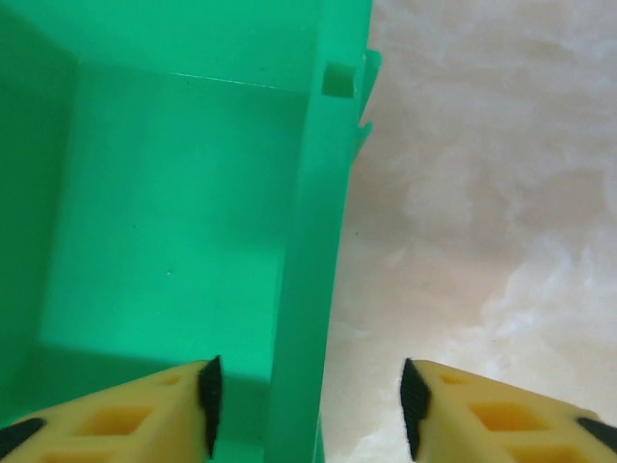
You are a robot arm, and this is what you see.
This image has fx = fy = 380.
What's the depth of the spot at (63, 58) in this frame?
About 5.5 in.
Depth-wise, the spot at (5, 310) or the spot at (313, 359): which comes first?
The spot at (313, 359).
The spot at (331, 95) is it farther from camera than the spot at (543, 183)?
No.
i need the depth for the spot at (166, 41)
About 5.0 in.
Could you estimate how far the spot at (290, 19) is from the camera?
About 4.2 in.
